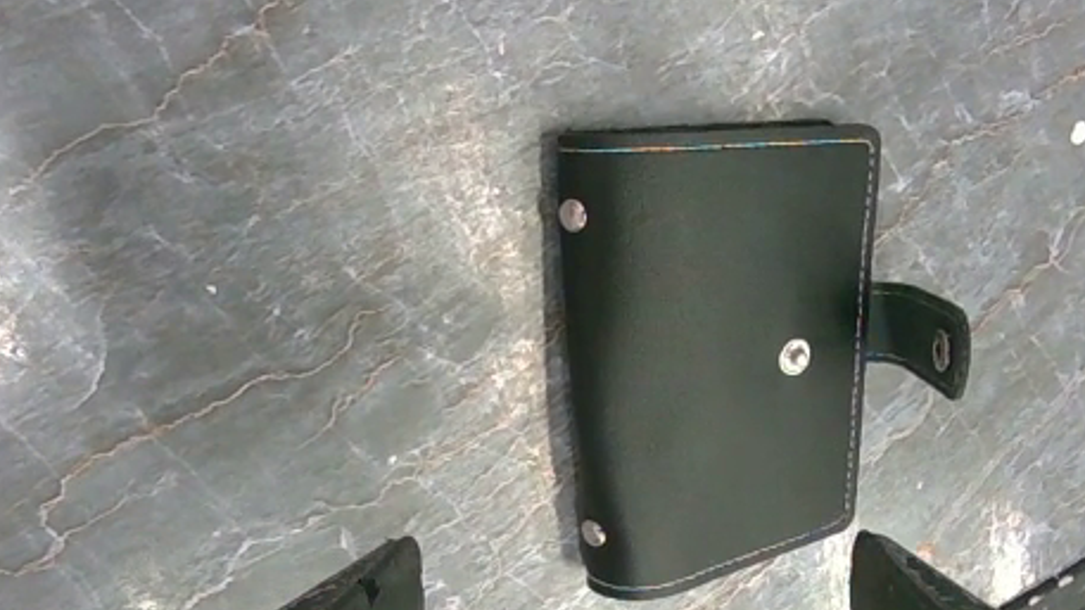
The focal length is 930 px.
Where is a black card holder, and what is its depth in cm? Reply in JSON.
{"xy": [722, 307], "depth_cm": 20.9}
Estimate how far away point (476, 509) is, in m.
0.214
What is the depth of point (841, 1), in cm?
21.4
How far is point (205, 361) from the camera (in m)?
0.177
